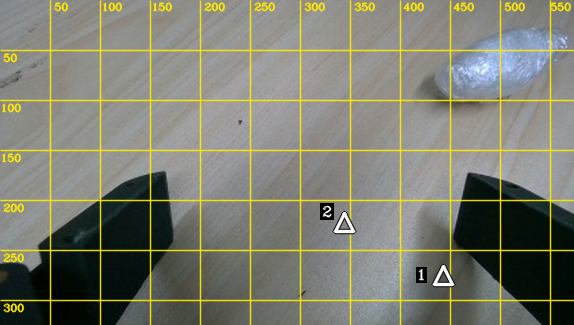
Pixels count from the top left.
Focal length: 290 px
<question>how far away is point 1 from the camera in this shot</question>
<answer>3.6 in</answer>
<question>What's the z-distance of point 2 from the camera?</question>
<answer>3.9 in</answer>
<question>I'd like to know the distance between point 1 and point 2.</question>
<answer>1.4 in</answer>
